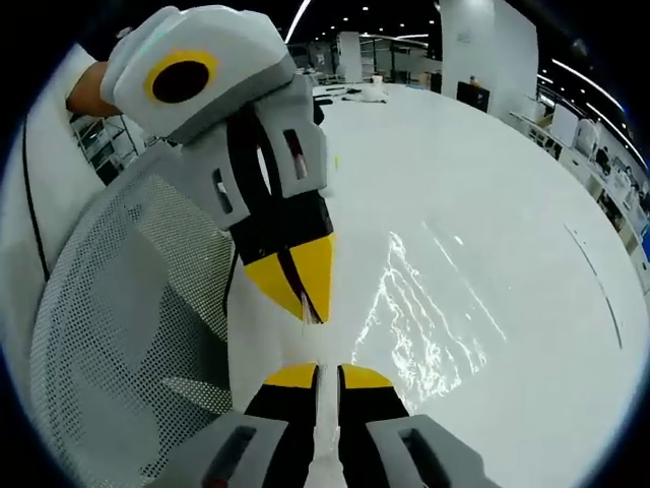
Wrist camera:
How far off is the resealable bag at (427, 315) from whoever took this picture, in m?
0.170
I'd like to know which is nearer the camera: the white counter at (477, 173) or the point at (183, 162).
point at (183, 162)
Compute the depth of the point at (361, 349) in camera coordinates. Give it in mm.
161
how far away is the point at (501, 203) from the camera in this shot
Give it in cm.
25.3
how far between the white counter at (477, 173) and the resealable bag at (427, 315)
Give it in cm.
32.5
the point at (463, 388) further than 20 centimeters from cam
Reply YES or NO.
NO.
